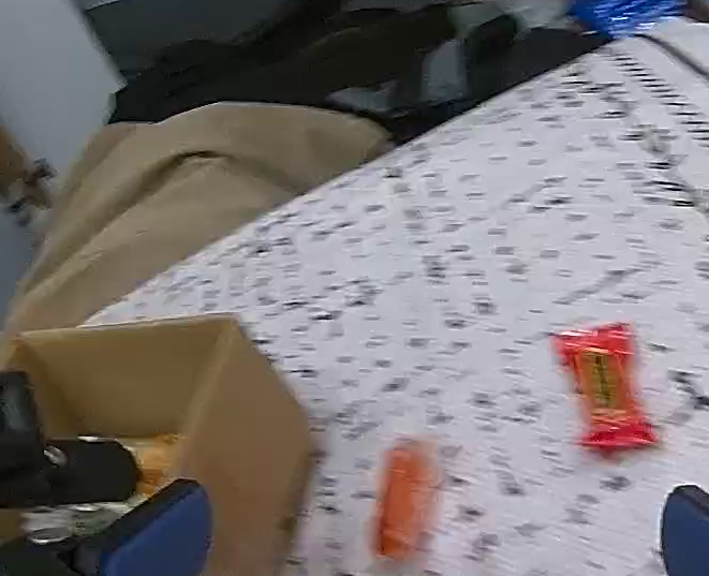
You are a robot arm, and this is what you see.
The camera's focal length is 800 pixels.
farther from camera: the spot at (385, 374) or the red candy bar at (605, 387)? The spot at (385, 374), by depth.
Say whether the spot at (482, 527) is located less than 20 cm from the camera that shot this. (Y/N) N
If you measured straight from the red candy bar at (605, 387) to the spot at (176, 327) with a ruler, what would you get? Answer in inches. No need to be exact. It comes to 8 in.
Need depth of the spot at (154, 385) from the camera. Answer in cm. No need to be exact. Roughly 41 cm.
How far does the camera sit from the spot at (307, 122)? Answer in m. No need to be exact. I'd say 1.03 m.
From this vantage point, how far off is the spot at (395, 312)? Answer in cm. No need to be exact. It's roughly 46 cm from the lens.
